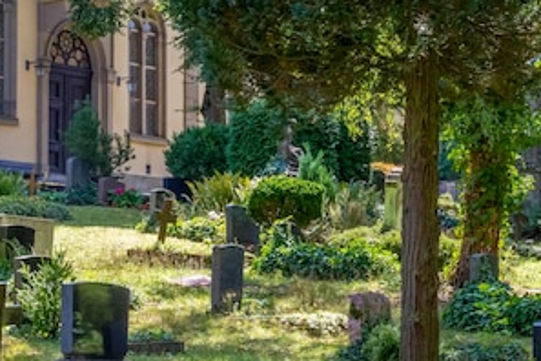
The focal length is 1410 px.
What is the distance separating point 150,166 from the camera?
1547 inches

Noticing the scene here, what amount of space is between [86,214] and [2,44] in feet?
30.3

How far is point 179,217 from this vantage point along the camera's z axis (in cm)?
2487

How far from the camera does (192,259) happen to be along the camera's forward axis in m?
20.8

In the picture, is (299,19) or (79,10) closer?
(299,19)

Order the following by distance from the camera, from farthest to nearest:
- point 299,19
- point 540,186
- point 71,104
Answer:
1. point 71,104
2. point 540,186
3. point 299,19

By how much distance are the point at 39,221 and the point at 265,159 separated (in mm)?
11774

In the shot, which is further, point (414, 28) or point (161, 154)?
point (161, 154)

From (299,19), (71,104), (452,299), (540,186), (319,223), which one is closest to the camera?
(299,19)

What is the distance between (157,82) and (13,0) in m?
5.72

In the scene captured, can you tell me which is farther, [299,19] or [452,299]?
[452,299]

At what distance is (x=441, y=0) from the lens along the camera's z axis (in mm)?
9359

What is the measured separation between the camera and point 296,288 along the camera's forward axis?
61.2 ft

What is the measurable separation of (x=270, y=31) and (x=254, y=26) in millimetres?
145

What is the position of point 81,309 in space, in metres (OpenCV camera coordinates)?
(-1.54, 1.05, 11.50)

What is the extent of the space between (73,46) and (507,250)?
16598 millimetres

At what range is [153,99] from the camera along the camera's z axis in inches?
1568

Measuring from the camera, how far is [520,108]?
39.4ft

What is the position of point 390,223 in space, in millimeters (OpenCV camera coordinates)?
(2114, 753, 24895)

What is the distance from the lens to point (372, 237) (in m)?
23.2

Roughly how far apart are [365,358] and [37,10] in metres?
24.3

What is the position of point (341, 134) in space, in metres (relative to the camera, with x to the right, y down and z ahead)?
(1.52, -0.99, 30.25)

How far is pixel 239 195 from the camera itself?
83.4 ft
